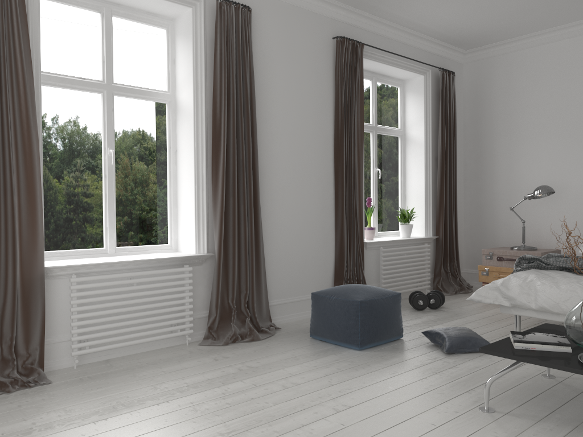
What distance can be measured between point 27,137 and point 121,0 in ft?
4.64

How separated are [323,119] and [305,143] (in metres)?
0.34

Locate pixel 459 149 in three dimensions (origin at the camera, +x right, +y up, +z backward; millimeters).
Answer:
(2175, 887, -6528)

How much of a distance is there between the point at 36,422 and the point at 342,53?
13.1ft

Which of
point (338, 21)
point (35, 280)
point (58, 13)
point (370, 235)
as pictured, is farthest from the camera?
point (370, 235)

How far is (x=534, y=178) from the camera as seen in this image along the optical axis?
5.91 meters

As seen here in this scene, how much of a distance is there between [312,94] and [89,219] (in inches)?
91.2

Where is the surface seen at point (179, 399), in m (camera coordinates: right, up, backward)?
(-0.60, -0.98, -2.72)

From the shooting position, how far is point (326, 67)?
491cm

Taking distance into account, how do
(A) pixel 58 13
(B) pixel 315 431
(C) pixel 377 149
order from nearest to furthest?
(B) pixel 315 431 → (A) pixel 58 13 → (C) pixel 377 149

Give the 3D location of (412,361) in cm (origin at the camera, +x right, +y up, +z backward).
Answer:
(81, -95, -337)

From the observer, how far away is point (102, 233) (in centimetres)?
383

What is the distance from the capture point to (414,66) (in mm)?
5870

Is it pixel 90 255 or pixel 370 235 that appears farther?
pixel 370 235

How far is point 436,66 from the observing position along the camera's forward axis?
6004 mm

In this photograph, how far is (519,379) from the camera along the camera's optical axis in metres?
3.00

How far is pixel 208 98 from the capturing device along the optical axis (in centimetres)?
403

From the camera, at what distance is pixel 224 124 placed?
3957 mm

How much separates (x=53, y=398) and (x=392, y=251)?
3.79m

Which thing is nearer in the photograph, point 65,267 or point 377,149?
point 65,267

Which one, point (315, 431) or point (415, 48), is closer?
point (315, 431)

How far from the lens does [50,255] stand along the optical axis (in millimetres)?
3568

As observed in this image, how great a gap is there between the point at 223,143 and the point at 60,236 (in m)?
1.38
